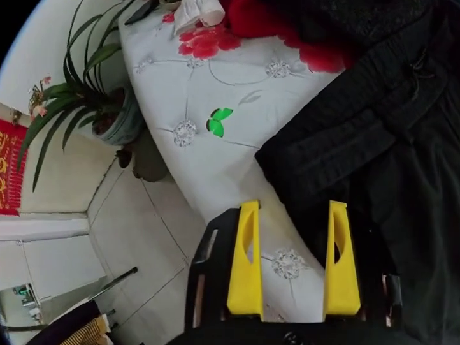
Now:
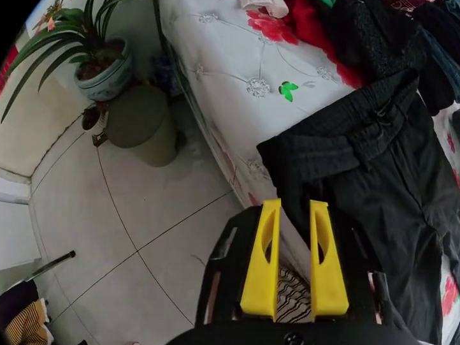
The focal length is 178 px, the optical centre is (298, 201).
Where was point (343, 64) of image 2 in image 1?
[309, 44]
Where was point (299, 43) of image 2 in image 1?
[241, 43]
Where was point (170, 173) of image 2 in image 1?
hidden
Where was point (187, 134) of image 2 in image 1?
hidden
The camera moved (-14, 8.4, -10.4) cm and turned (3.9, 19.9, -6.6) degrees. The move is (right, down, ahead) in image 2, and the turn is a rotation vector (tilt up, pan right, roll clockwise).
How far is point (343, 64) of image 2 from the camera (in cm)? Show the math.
Same point in image 1: (309, 44)
Lens distortion: too large to triangulate
Depth ≈ 34.9 cm
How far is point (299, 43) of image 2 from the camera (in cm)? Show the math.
Same point in image 1: (241, 43)
Lens distortion: too large to triangulate
Depth ≈ 30.1 cm
